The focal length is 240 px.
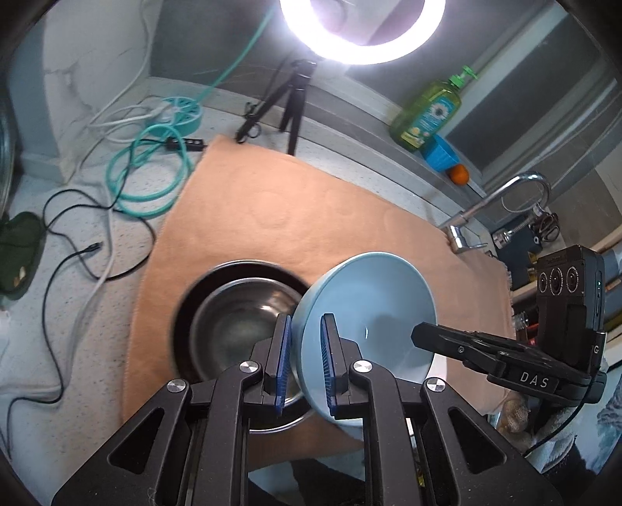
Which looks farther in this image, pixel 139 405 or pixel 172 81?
pixel 172 81

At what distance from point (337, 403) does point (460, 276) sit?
0.542 m

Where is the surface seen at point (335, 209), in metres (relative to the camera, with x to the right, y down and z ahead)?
(0.046, -0.080, 0.382)

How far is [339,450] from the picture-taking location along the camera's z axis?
223 millimetres

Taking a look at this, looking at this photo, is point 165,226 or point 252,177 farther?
point 252,177

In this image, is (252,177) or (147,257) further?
(252,177)

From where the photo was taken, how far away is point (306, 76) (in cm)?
29.1

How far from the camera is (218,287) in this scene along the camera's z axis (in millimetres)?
184

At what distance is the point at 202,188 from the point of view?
0.934 feet

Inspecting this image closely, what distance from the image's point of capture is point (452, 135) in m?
0.565

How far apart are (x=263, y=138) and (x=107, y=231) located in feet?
1.123

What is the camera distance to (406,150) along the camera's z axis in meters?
0.529

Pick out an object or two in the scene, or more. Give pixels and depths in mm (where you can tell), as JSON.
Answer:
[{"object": "green soap bottle", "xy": [432, 113], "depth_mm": 419}, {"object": "ring light", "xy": [361, 35]}, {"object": "steel bowl", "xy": [237, 311], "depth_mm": 193}, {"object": "blue bowl", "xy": [369, 307], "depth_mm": 167}, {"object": "tap", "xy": [483, 205], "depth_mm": 430}, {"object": "tan cloth", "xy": [311, 217], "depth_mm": 350}]

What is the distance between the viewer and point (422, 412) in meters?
0.062

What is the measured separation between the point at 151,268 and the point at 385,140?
53.9cm

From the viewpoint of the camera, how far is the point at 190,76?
13.95 inches

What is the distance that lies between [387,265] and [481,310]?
51.6cm

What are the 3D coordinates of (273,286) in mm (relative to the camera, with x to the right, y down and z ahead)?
(-29, 24, 204)
